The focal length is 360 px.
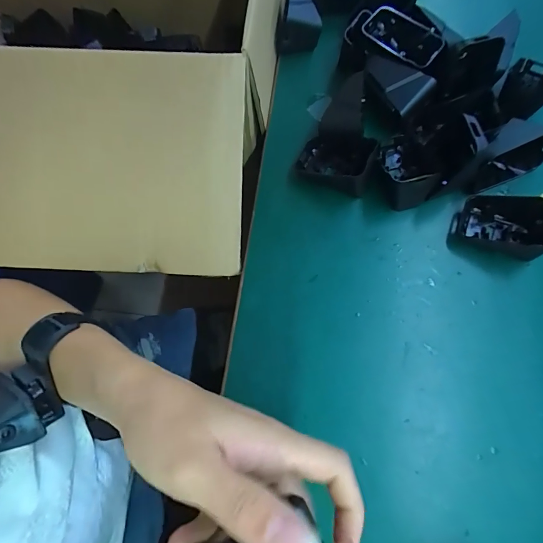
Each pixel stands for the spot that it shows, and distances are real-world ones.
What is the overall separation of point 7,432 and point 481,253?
364 millimetres

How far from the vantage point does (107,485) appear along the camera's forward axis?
322 millimetres

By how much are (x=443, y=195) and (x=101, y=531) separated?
42.6 cm

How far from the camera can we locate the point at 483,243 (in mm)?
291

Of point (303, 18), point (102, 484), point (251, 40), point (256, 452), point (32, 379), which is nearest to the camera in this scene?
point (256, 452)

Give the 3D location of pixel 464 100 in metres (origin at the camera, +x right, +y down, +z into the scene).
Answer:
(0.173, -0.153, 0.318)

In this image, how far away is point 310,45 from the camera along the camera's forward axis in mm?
374

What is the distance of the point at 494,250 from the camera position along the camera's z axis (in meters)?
0.29

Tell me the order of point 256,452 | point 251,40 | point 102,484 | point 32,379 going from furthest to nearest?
1. point 102,484
2. point 251,40
3. point 32,379
4. point 256,452

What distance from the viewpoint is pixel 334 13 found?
1.264 feet

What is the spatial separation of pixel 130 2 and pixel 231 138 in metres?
0.60

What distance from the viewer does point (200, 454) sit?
16.0 centimetres

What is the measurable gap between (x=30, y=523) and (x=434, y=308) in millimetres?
353

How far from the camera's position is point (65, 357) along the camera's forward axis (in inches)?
9.22

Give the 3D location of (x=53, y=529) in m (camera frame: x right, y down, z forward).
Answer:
(-0.167, 0.198, 0.272)

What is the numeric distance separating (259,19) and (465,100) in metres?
0.20

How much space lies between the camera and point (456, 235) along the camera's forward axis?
0.31 meters

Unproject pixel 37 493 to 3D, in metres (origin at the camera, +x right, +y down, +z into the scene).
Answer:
(-0.181, 0.171, 0.274)

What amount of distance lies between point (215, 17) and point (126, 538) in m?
0.75

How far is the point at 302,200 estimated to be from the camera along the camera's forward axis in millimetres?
327

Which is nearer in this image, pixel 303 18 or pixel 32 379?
pixel 32 379

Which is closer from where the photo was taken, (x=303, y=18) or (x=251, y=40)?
(x=251, y=40)

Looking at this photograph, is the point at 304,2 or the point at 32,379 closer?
the point at 32,379
